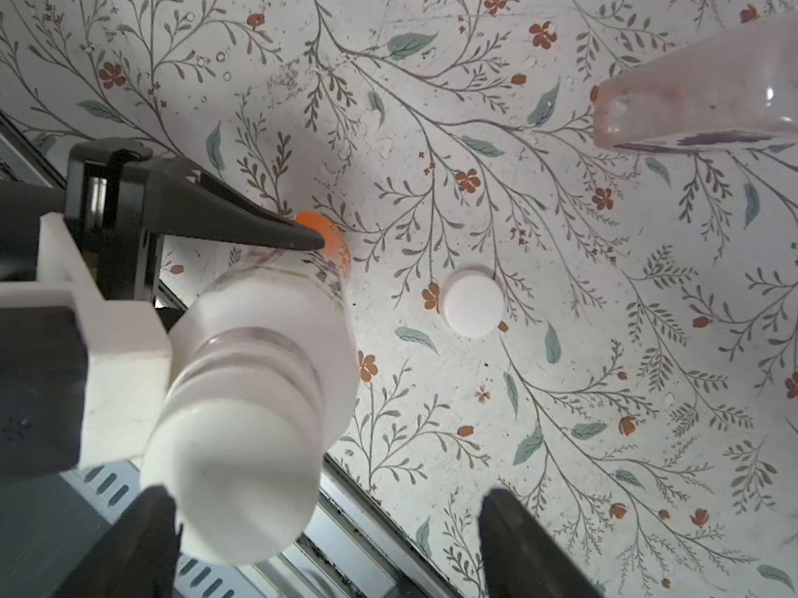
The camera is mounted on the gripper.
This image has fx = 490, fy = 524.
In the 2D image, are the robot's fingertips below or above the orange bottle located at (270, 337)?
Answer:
below
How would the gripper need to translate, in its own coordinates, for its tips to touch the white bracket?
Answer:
0.052 m left, 0.014 m up, 0.033 m forward
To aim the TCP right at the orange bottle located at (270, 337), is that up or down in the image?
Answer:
up
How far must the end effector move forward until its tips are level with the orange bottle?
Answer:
0.041 m
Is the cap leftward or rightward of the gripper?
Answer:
left
